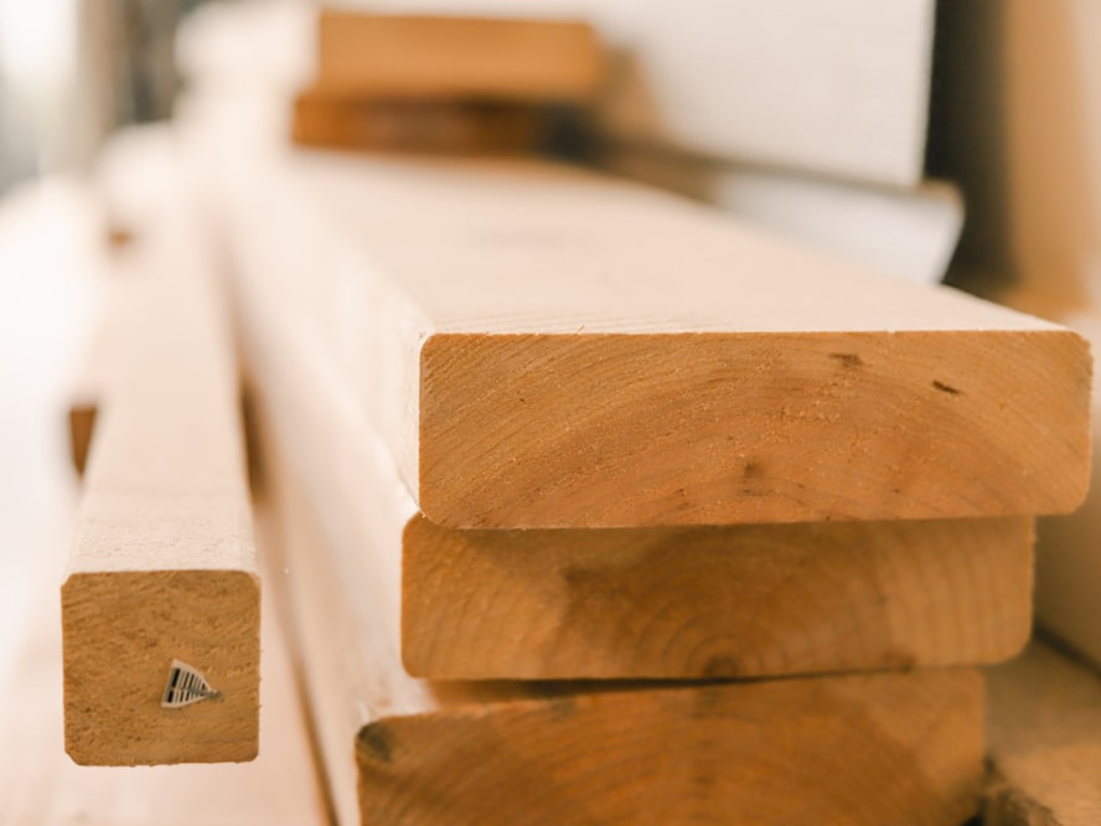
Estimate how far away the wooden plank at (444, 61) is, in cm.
95.5
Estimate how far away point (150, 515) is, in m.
0.450
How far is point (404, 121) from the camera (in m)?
1.061
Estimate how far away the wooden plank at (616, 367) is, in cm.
45.7
